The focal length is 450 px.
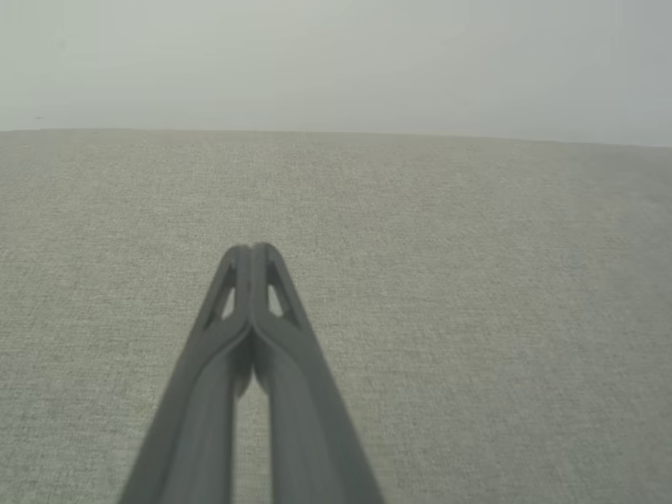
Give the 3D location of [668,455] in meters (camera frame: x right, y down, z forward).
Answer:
(0.151, 0.093, 0.223)

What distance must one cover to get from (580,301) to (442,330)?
0.09 metres

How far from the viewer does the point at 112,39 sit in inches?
23.49

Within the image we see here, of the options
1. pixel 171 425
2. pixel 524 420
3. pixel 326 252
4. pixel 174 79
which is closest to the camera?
pixel 171 425

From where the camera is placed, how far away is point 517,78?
2.251ft

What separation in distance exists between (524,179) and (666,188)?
5.15 inches

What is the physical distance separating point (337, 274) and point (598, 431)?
0.15 m

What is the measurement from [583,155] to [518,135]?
10.68 inches

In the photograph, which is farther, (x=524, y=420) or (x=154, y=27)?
(x=154, y=27)

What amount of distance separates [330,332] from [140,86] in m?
0.57

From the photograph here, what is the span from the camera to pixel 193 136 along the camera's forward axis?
463mm

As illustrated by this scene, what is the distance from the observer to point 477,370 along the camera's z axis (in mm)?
242

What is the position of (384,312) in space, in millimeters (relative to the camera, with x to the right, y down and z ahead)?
(27, 34, 264)

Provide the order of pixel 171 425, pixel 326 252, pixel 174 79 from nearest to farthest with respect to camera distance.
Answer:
1. pixel 171 425
2. pixel 326 252
3. pixel 174 79

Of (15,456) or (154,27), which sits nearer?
(15,456)

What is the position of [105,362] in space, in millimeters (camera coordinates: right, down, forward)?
(-115, 55, 214)

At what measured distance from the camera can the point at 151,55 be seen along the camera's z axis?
2.017 feet

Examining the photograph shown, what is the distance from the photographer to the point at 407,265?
297 millimetres

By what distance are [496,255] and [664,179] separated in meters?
0.25

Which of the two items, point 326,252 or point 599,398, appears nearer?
point 599,398

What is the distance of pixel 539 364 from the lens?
0.25 meters

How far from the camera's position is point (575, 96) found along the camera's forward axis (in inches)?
28.09

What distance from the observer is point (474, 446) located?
0.21 m
